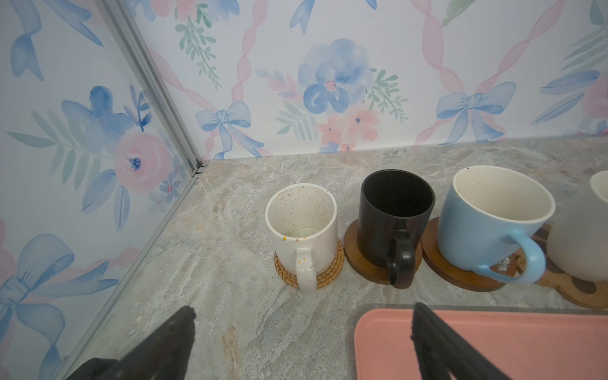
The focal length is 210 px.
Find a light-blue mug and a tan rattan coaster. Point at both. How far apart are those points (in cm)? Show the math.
Light-blue mug: at (487, 220), depth ≈ 20.6 cm
Tan rattan coaster: at (328, 276), depth ≈ 29.6 cm
Offset in the image plane ≈ 16.4 cm
Depth offset = 29.6 - 20.6 = 9.0 cm
Distance = √(offset in the image plane² + depth offset²) = √(16.4² + 9.0²) = 18.7 cm
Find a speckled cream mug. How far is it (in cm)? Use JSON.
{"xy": [301, 223], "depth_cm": 33.7}
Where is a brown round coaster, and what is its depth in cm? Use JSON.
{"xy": [362, 260], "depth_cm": 30.1}
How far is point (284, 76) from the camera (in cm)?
45.9
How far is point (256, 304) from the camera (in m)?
0.289
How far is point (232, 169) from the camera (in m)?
0.529
